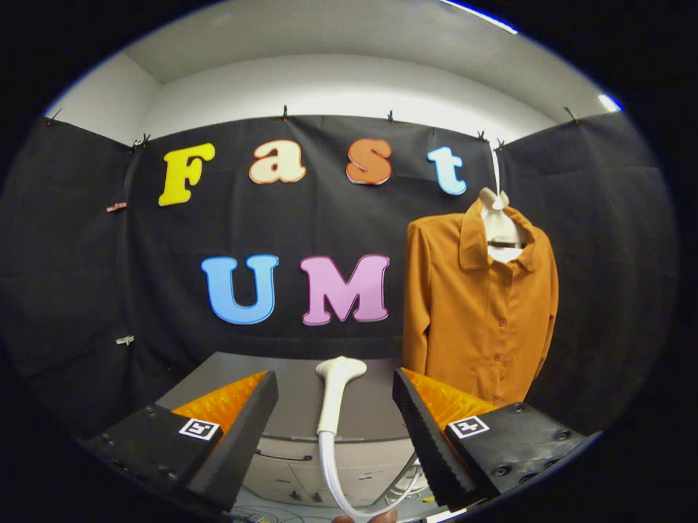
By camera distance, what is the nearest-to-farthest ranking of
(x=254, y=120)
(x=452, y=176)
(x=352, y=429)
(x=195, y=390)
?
(x=352, y=429)
(x=195, y=390)
(x=254, y=120)
(x=452, y=176)

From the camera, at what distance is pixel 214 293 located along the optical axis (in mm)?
864

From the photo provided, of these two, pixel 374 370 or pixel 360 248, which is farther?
pixel 360 248

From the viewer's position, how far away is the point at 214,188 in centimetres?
83.7

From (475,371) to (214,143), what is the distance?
132.8cm

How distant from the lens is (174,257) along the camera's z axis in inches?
32.11

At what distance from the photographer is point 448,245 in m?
0.452

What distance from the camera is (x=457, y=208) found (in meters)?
1.055

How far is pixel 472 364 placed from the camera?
1.449 feet

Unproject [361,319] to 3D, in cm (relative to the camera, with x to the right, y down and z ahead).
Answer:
(5.6, 28.9, 99.8)

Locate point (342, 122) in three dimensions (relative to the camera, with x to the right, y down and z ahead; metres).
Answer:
(-0.020, -0.743, 0.929)

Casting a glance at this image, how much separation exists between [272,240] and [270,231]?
0.136 feet

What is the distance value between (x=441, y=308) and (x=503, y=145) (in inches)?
51.59

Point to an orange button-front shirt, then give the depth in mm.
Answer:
[481,305], 443 mm

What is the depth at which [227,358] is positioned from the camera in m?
0.562

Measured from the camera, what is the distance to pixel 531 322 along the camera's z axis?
44.5 centimetres

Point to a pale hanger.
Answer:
(501, 222)

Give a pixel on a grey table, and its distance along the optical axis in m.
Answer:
(303, 396), 0.426 m

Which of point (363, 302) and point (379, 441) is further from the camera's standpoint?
point (363, 302)

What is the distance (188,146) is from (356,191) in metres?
0.831
